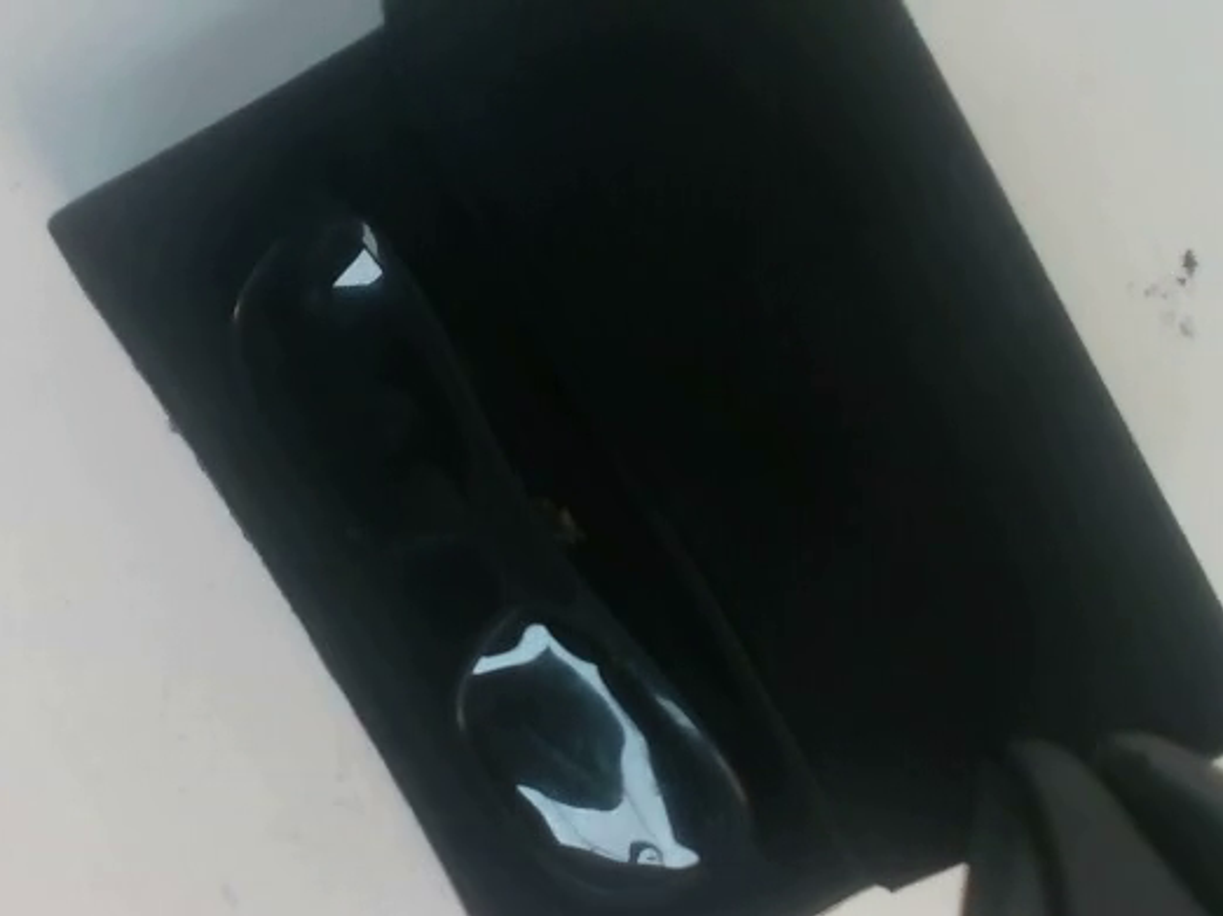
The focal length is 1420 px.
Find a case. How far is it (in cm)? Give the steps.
Position in the image: (858, 352)
Opposite edges: (313, 641), (1035, 257)
Span in pixels = sqrt((1035 - 313)^2 + (641 - 257)^2) = 818 px
True span: about 13.7 cm
Distance = focal length * true span / span in pixels = 1420 * 13.7 / 818 = 23.8 cm
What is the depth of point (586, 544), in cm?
24.2
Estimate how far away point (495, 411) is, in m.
0.24
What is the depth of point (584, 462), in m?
0.24
